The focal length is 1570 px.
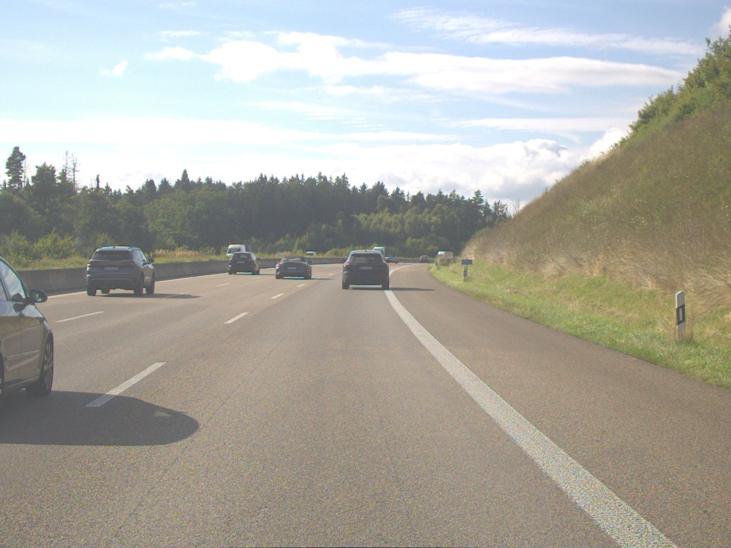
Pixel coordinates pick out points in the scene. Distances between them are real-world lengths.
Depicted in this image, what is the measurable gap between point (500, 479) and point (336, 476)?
112 centimetres

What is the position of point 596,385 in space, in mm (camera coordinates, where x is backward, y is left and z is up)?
(-18246, -2684, -1286)

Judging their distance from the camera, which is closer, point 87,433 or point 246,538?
point 246,538

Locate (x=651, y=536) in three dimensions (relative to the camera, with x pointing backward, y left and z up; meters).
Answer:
(-8.58, -1.56, -1.43)

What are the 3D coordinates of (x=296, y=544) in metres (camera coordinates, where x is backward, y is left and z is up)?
(-8.25, 0.37, -1.41)

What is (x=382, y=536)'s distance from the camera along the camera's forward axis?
8506 millimetres

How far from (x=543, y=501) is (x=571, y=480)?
0.91 meters

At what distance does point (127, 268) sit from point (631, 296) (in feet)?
53.3

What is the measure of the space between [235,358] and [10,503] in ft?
42.0

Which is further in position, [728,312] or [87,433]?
[728,312]

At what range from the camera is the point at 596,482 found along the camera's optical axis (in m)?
10.6

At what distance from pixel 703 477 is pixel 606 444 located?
1.99 metres

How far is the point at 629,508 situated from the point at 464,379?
30.9 ft

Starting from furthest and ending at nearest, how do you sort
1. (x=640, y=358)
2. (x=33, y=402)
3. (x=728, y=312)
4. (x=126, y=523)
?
(x=728, y=312)
(x=640, y=358)
(x=33, y=402)
(x=126, y=523)

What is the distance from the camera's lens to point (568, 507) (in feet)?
31.5

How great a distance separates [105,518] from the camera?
894 centimetres

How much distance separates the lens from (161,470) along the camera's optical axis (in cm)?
1092

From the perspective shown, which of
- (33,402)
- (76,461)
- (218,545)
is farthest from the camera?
(33,402)

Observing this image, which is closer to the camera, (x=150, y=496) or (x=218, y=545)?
(x=218, y=545)

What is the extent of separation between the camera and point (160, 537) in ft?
28.0

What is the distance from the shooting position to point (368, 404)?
1577 centimetres

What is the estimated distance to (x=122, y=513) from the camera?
9.12 meters

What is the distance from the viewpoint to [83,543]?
8274mm
